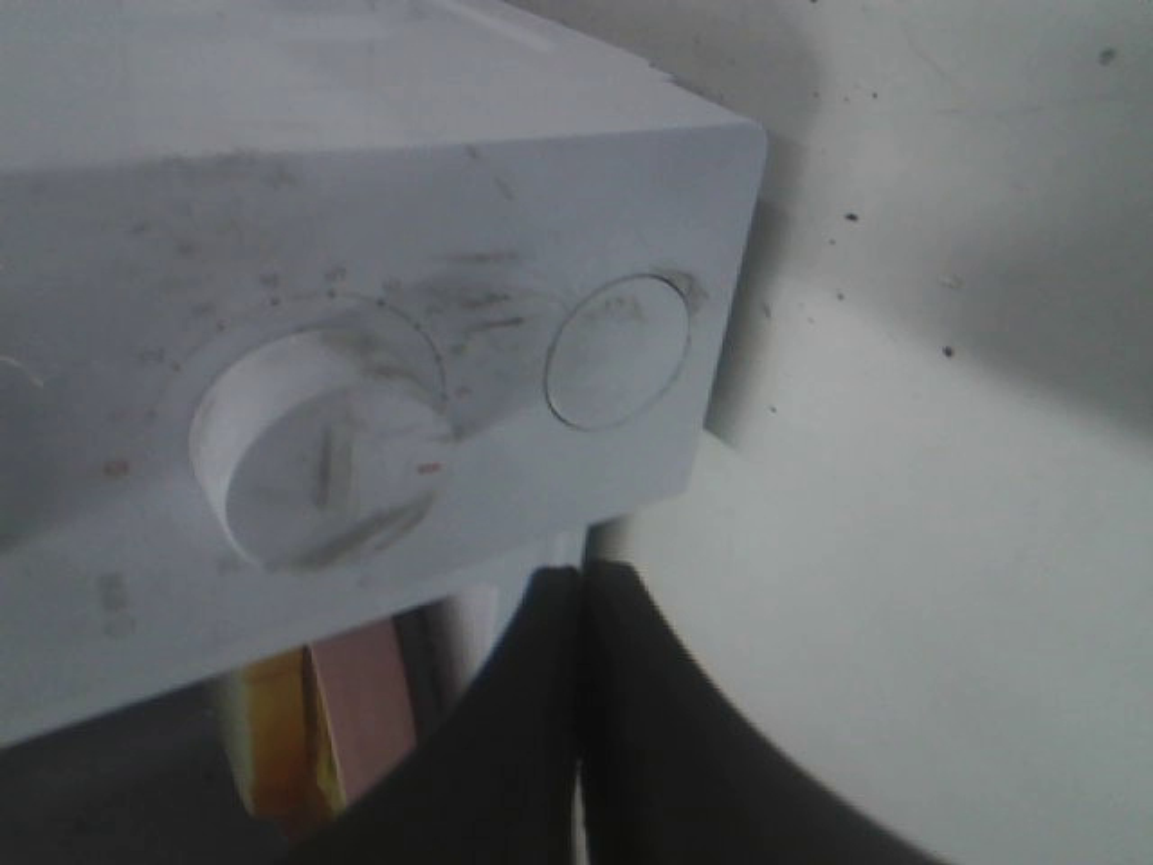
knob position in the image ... (326, 460)
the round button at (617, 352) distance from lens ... 178 mm
